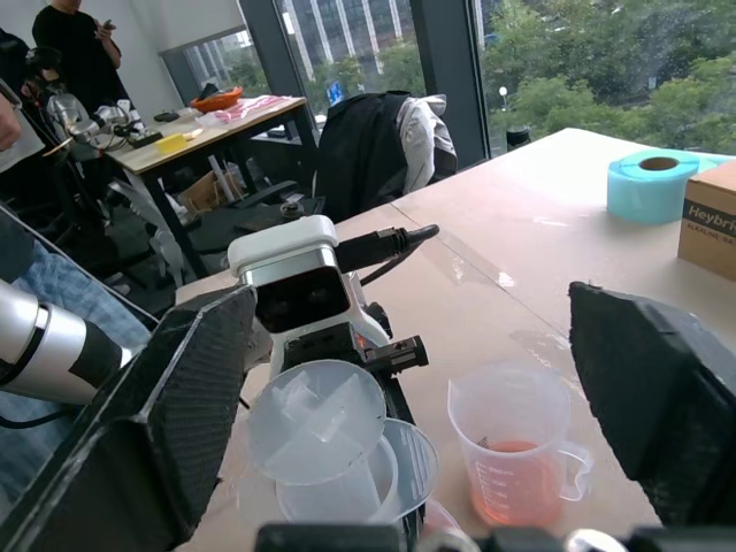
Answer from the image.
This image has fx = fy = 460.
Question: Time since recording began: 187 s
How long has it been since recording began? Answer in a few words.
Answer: 187 seconds

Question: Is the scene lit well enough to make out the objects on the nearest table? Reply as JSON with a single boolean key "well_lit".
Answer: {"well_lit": true}

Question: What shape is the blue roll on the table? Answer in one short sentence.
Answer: It is a short cylinder with a round hole through the middle.

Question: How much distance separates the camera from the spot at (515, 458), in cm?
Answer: Approximately 25.3 cm.

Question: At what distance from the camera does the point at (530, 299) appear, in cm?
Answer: Approximately 46.9 cm.

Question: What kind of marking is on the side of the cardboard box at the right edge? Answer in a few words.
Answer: A dark band with pale lettering

